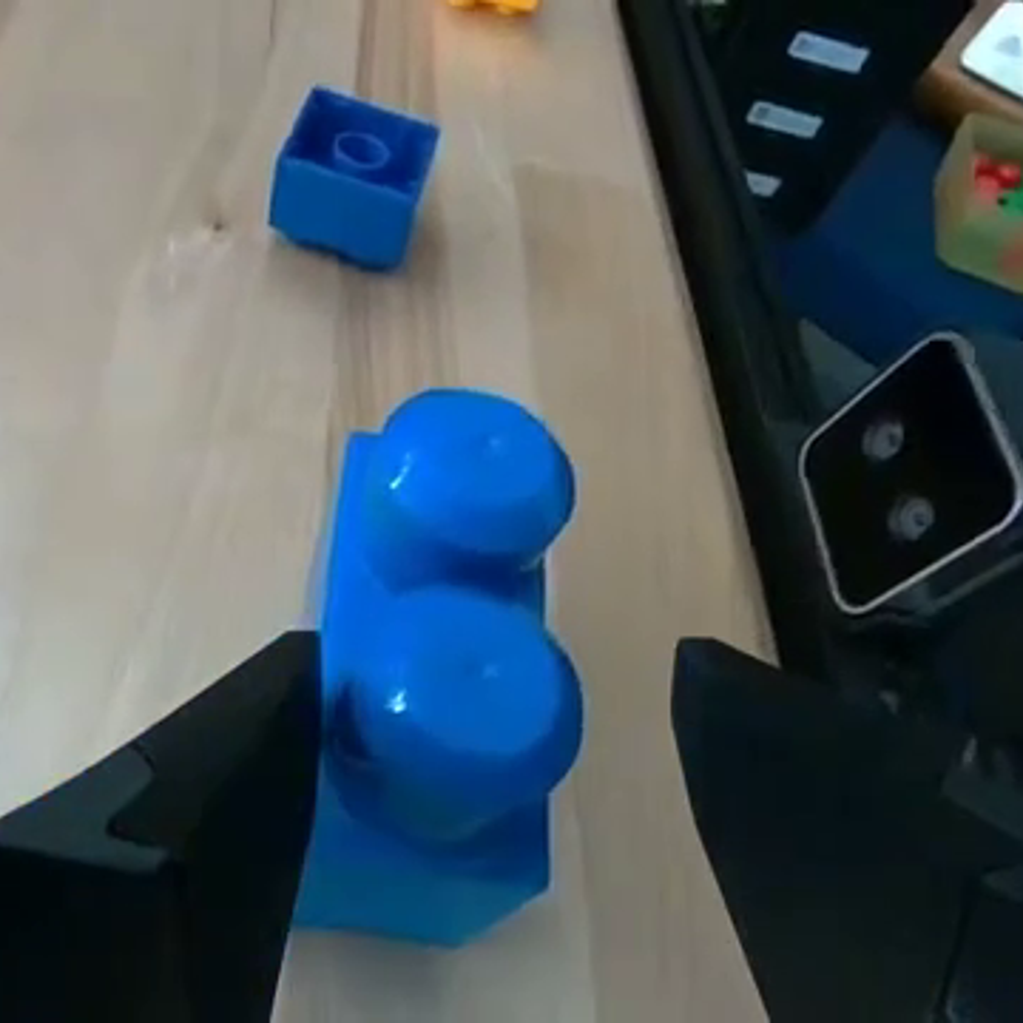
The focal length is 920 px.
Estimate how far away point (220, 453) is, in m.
0.179
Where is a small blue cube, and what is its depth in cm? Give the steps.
Location: (350, 171)
Edges: (326, 252), (375, 107)
Span in pixels = √((375 − 326)² + (252 − 107)²) = 153 px
Actual span ≈ 3.7 cm
Depth = focal length × actual span / span in pixels = 920 × 3.7 / 153 = 22.2 cm
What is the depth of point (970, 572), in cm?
15.4
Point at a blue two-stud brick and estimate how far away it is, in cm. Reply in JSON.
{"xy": [441, 669], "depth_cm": 9.9}
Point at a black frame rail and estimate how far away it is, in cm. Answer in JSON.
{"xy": [737, 427], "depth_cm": 22.2}
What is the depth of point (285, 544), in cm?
17.1
